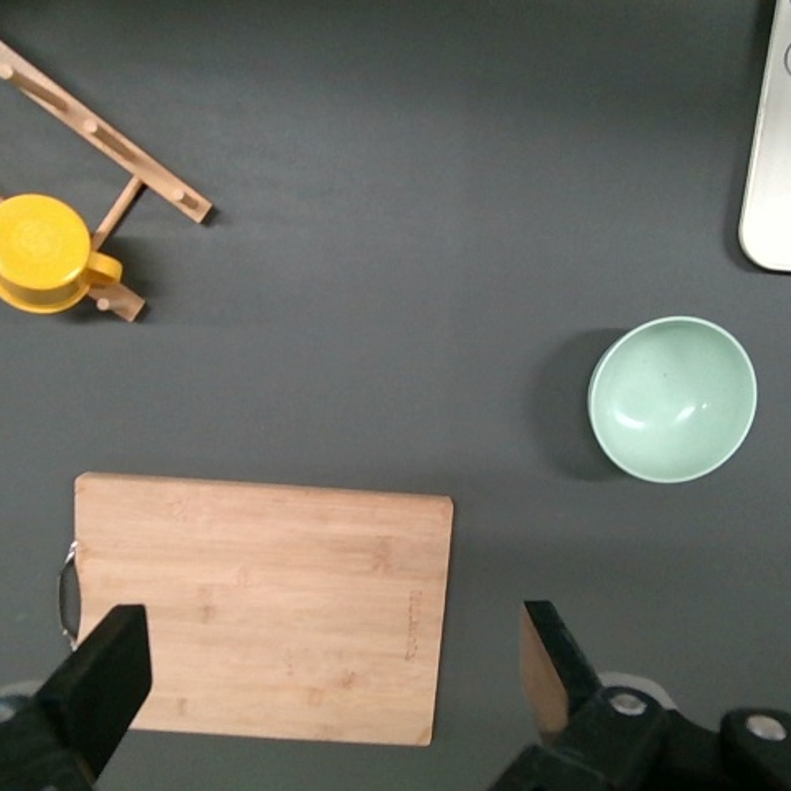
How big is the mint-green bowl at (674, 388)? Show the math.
Physical span ≈ 12.8 cm
Opposite edges: (589, 399), (755, 399)
Span in pixels = 755 - 589 = 166 px
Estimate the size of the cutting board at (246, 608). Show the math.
Physical span ≈ 32.4 cm
Opposite edges: (82, 598), (442, 622)
Span in pixels = √((442 - 82)² + (622 - 598)²) = 361 px
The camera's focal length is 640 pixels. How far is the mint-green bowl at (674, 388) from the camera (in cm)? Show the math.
Distance from the camera = focal length · physical span / span in pixels = 640 · 12.8 / 166 = 49.3 cm
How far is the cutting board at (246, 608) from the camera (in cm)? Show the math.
Distance from the camera = focal length · physical span / span in pixels = 640 · 32.4 / 361 = 57.4 cm
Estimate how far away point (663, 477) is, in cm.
52.4
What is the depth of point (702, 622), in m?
0.59
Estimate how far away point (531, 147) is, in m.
0.53
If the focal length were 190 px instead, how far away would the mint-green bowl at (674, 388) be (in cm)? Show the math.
Distance from the camera = focal length · physical span / span in pixels = 190 · 12.8 / 166 = 14.7 cm
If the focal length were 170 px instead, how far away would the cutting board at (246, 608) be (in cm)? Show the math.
Distance from the camera = focal length · physical span / span in pixels = 170 · 32.4 / 361 = 15.3 cm
